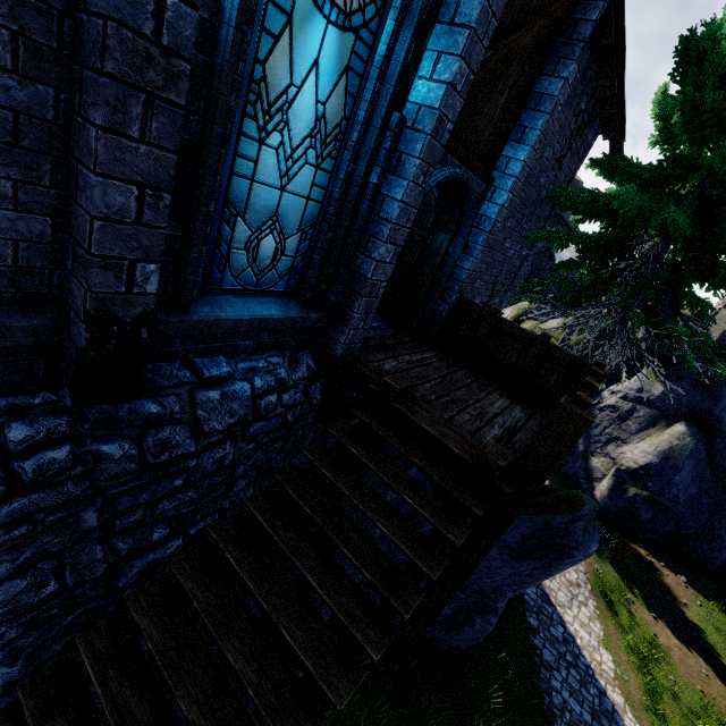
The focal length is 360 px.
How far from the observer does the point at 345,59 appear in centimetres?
333

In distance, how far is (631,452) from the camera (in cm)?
2041

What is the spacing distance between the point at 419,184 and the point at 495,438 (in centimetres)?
337

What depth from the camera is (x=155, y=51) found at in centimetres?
196

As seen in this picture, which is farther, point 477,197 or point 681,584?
point 681,584

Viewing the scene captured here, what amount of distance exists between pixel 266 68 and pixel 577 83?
23.4ft

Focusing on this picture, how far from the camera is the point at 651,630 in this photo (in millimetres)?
13984

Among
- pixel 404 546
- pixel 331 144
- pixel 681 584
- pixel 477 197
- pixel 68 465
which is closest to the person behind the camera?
pixel 68 465

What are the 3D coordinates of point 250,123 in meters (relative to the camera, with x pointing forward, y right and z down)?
(3.01, -0.94, -1.99)

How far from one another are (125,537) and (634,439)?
24935mm

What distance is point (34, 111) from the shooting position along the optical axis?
2047 mm

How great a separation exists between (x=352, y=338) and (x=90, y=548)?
3551 millimetres

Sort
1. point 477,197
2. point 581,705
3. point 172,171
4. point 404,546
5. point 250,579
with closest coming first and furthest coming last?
point 172,171 → point 250,579 → point 404,546 → point 477,197 → point 581,705

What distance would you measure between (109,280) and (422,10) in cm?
372

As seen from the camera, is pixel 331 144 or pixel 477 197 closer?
pixel 331 144

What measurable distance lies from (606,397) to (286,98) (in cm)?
2569

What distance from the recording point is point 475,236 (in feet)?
22.0

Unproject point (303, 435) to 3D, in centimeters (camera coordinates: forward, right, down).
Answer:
(521, -86, 103)

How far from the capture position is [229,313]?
3.65 m

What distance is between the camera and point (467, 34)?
3609 millimetres

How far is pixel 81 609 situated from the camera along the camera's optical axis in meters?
3.44

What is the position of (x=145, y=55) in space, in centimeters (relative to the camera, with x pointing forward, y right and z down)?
(194, -116, -164)

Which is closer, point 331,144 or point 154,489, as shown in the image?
point 154,489
